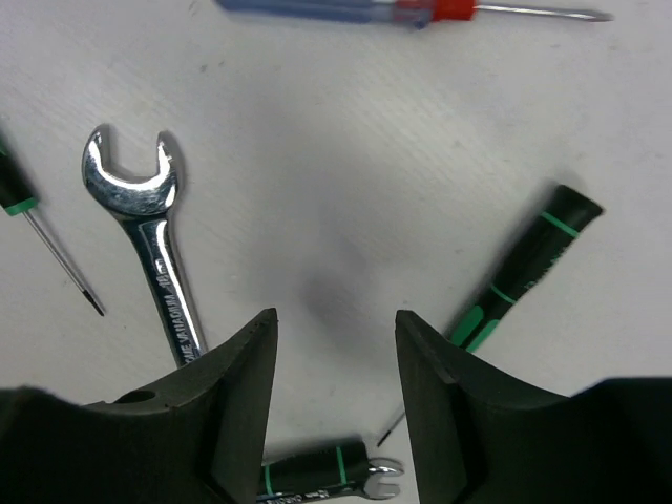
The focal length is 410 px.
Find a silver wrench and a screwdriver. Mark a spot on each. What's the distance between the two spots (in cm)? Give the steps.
Silver wrench: at (141, 204), depth ≈ 15.4 cm
Screwdriver: at (570, 210), depth ≈ 16.2 cm
Difference across the image ≈ 16.6 cm
Depth difference = 16.2 - 15.4 = 0.8 cm
Straight-line distance = sqrt(difference across the image^2 + depth difference^2) = sqrt(16.6^2 + 0.8^2) = 16.6 cm
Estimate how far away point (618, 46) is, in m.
0.15
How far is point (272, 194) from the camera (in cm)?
16.1
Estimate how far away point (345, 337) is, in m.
0.19
